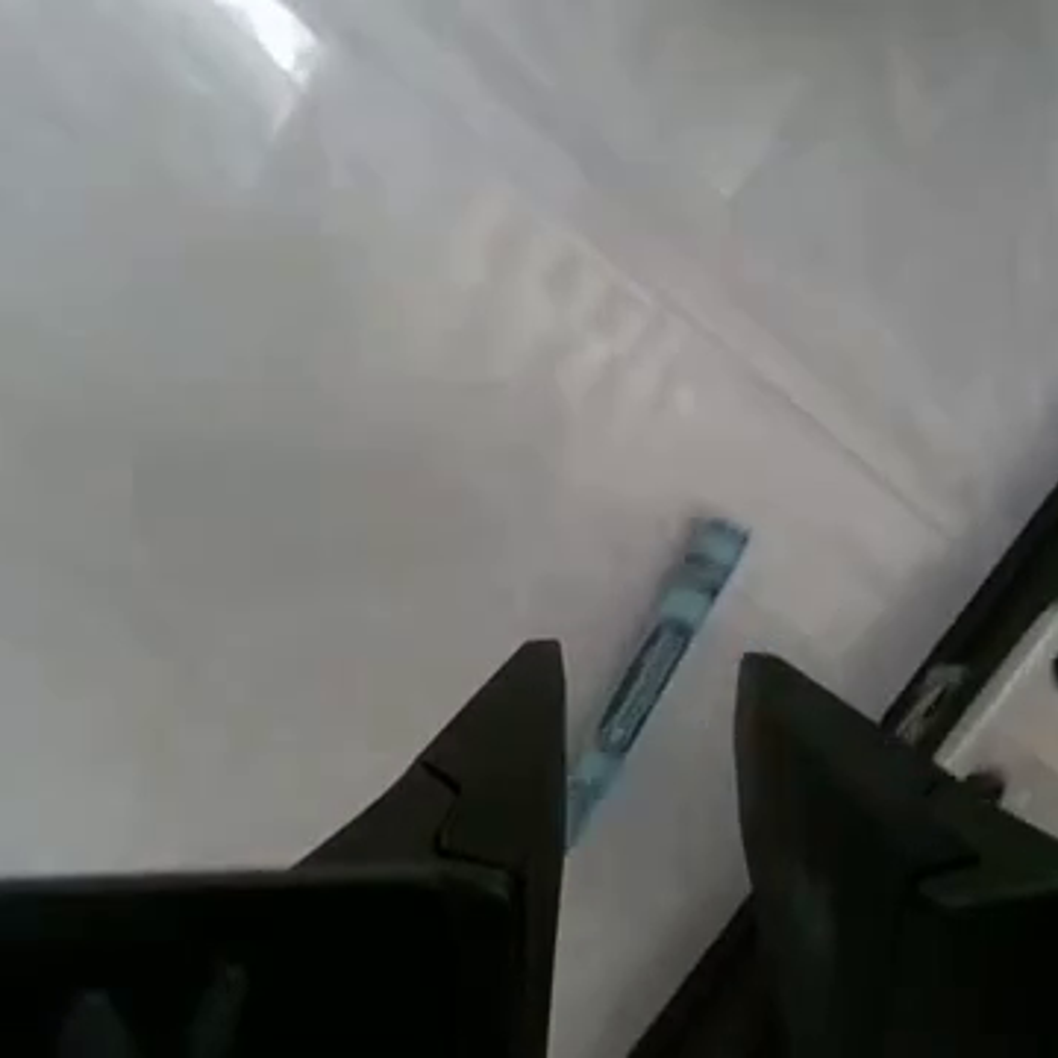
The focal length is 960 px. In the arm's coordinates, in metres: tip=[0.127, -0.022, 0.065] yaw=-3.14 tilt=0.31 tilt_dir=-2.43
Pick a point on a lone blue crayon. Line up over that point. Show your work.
Lone blue crayon: at (650, 674)
Going straight down, the gripper lands at: (540, 580)
Gap right in the picture: about 0.022 m
Gap up in the picture: about -0.019 m
Picture right, in the arm's axes = (cos(yaw), sin(yaw)) = (cos(-3.14), sin(-3.14)) = (-1.000, -0.002)
Picture up, in the arm's axes = (-sin(yaw), cos(yaw)) = (0.002, -1.000)
Move = gap right * picture right + gap up * picture up = 0.022 * (-1.000, -0.002) + (-0.019) * (0.002, -1.000) = (-0.022, 0.019) m
New position = tip + move = (0.127, -0.022) + (-0.022, 0.019) = (0.105, -0.003) m
Length of the move = sqrt((-0.022)^2 + 0.019^2) = 0.029 m
Lined up before moving (within 0.02 m)? 0.029 >= 0.02, so no
